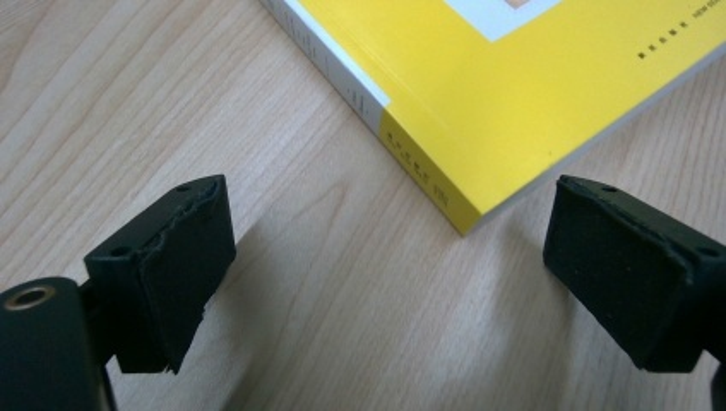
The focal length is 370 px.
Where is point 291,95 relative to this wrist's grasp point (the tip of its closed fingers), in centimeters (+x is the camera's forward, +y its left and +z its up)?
(1.0, 3.3, 3.8)

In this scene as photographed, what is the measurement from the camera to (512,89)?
10.2 centimetres

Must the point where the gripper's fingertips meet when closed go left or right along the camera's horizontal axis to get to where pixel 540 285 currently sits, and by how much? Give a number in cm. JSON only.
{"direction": "right", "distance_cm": 3.7}

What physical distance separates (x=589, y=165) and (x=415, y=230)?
0.059 m

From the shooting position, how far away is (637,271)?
66mm

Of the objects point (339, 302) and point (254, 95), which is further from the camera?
point (254, 95)

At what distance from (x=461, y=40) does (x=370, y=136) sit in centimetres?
3.9

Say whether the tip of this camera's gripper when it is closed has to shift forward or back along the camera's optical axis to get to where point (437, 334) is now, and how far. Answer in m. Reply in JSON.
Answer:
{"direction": "back", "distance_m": 0.018}

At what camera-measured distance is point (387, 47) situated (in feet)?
0.356

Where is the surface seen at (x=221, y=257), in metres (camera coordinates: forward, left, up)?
(0.085, 0.032, -0.012)

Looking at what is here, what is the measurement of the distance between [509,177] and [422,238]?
28 millimetres

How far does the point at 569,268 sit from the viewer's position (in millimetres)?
84

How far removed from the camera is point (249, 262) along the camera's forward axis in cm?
10.0

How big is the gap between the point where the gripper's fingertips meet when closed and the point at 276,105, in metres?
0.052

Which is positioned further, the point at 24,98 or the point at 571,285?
the point at 24,98

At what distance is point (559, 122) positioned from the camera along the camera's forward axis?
3.87 inches

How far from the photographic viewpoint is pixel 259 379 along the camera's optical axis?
0.089m

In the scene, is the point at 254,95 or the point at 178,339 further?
the point at 254,95

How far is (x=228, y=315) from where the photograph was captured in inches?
3.71

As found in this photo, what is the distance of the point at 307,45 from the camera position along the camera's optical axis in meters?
0.122

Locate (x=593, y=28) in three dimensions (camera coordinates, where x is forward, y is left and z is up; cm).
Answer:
(11.1, -6.9, 5.4)

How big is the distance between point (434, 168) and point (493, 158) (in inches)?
0.60

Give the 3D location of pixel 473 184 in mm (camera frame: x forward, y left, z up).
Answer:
(91, -27, 5)

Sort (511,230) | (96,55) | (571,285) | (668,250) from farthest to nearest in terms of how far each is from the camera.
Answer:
(96,55) → (511,230) → (571,285) → (668,250)

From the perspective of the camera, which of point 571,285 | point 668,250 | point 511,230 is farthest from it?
point 511,230

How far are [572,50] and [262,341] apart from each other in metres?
0.118

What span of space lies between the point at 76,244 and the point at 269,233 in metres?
0.053
